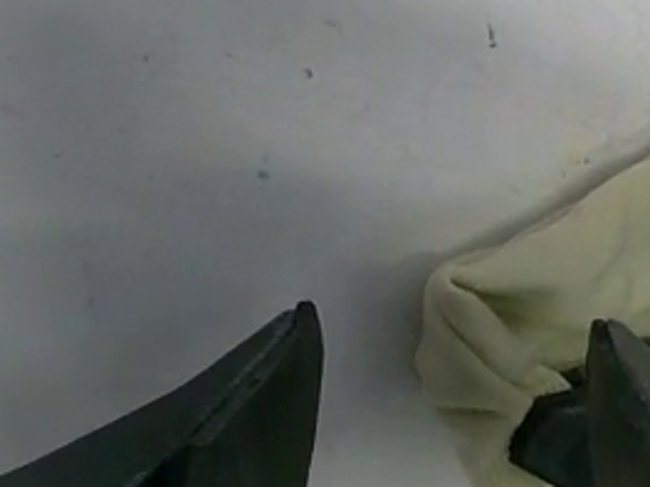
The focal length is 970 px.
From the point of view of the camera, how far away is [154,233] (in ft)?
0.492

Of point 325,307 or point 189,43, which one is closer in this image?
point 189,43

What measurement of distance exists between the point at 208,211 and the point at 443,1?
0.170 feet

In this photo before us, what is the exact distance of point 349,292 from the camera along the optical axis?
6.67 inches

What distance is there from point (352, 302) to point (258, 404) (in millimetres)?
60

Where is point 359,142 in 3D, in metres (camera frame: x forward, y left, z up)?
(0.161, -0.006, 0.017)

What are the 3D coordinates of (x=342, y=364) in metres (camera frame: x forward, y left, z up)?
(0.174, -0.003, -0.021)

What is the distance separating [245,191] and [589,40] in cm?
7.2

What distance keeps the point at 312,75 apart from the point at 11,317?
56 mm

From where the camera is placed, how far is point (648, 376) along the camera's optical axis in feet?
0.358

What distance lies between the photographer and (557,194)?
0.609ft

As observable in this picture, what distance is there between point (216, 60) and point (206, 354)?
0.154 ft

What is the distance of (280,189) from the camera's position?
15.7cm

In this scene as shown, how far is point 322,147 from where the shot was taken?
0.158 m

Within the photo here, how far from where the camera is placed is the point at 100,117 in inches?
5.54

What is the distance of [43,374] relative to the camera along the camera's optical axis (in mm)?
149

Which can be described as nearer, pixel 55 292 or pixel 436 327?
pixel 55 292

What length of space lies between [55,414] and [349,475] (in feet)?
0.186

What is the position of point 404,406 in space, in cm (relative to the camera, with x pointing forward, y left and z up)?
(18.4, -1.5, -3.1)

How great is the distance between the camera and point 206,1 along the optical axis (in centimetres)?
14.2
